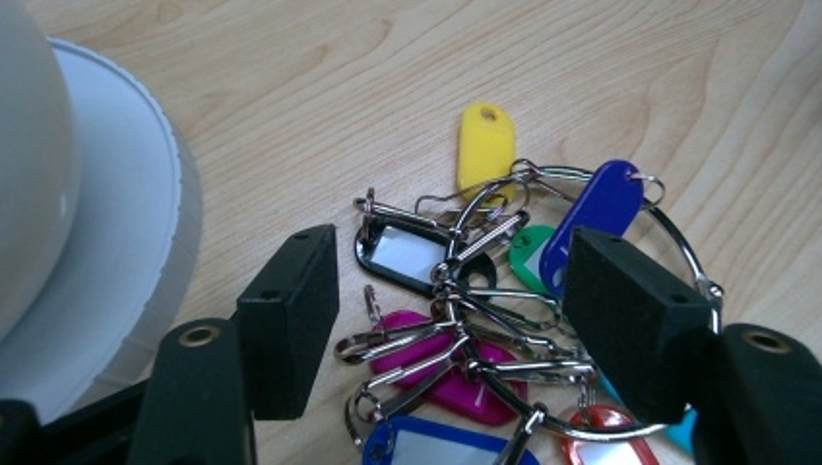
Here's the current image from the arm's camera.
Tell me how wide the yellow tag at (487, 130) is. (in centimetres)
About 2.1 centimetres.
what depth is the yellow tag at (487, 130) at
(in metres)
About 0.161 metres.
